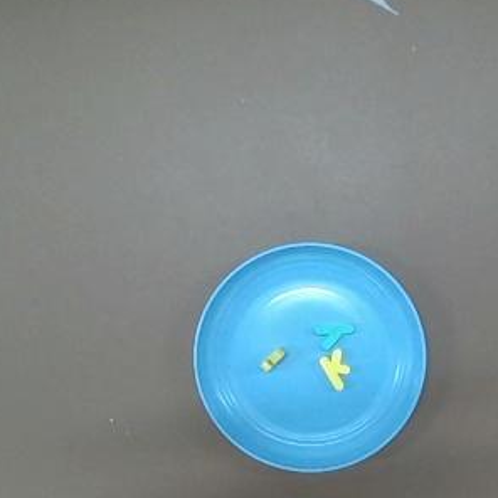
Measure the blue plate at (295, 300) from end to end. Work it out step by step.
Actual size ≈ 19.6 cm
Opposite edges: (194, 358), (424, 358)
Apparent size = 424 − 194 = 230 px
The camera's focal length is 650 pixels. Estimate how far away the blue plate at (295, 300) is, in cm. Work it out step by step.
Depth = focal length × actual size / apparent size = 650 × 19.6 / 230 = 55.4 cm
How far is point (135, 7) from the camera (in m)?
0.543
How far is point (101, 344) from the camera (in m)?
0.577
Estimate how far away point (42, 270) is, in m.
0.570
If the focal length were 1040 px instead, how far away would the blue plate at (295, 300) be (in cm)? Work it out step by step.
Depth = focal length × actual size / apparent size = 1040 × 19.6 / 230 = 88.6 cm
